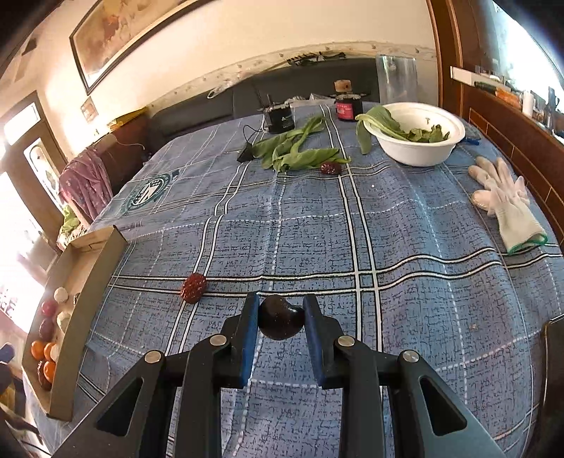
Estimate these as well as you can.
Report the depth value at the point at (147, 270). (Unit: cm) Leave out the unit. Answer: 23.1
Of the two, the point at (112, 179) and the point at (275, 422), which is closest to the camera? Answer: point at (275, 422)
What depth does the camera see the point at (299, 161) at, in cm? Leave out the unit. Answer: 27.4
How far from the camera would you say the point at (94, 206) is, in cm? Leave out the unit. Answer: 108.4
Give an estimate of the distance between the point at (112, 179) and the point at (299, 161). (Unit: cm) Leave out the unit. Answer: 155.2
